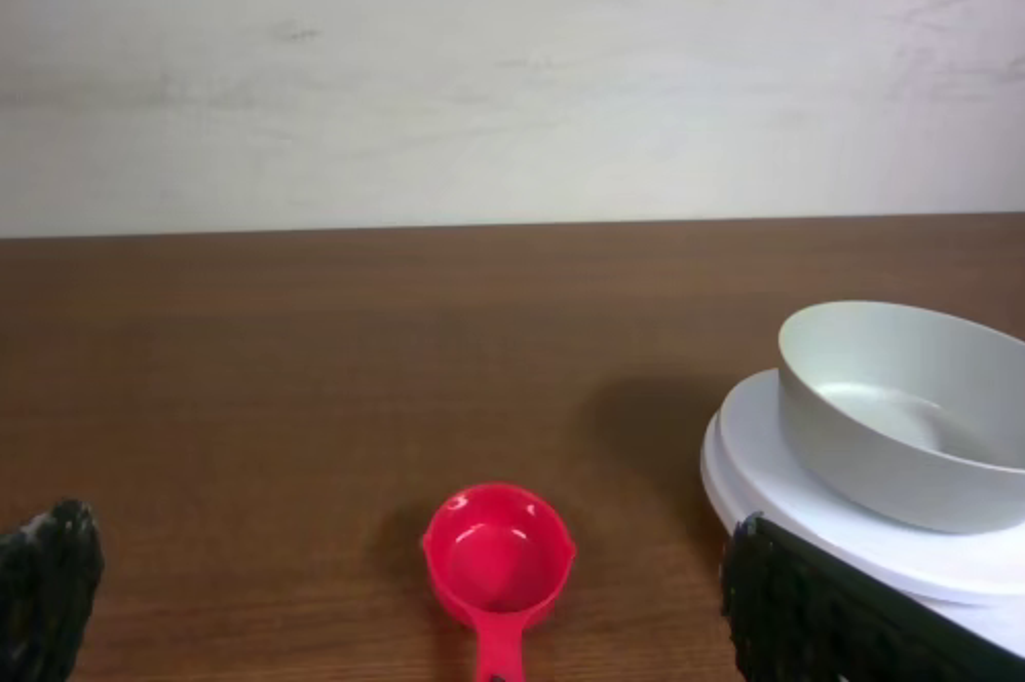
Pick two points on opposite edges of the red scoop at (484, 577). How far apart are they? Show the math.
Real span ≈ 5.4 cm
Endpoints: (426, 552), (548, 605)
Apparent span = √((548 − 426)² + (605 − 552)²) = 133 px
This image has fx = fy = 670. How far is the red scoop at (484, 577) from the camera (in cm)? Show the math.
Depth = focal length × real span ÷ apparent span = 670 × 5.4 ÷ 133 = 27.2 cm
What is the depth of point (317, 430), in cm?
37.4
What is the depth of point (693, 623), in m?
0.271
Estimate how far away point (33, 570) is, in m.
0.078
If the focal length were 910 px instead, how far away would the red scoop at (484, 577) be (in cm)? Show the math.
Depth = focal length × real span ÷ apparent span = 910 × 5.4 ÷ 133 = 36.9 cm
